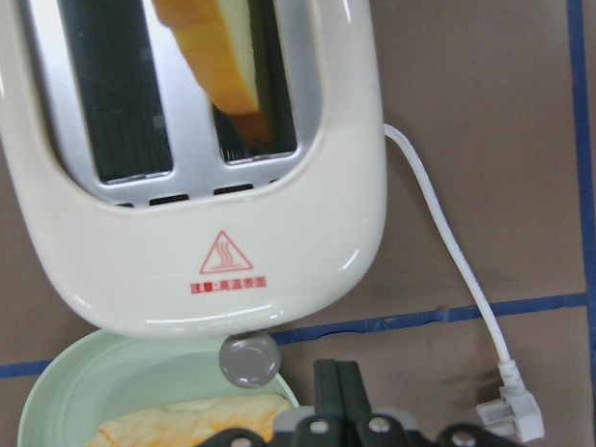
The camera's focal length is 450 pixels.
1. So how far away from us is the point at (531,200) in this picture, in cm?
30.2 centimetres
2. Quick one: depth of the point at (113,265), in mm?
152 millimetres
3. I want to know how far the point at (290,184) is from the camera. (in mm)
148 millimetres
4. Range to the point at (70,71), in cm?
14.8 centimetres
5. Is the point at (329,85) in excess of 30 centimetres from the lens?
No
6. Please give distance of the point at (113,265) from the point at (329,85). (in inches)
3.7 inches
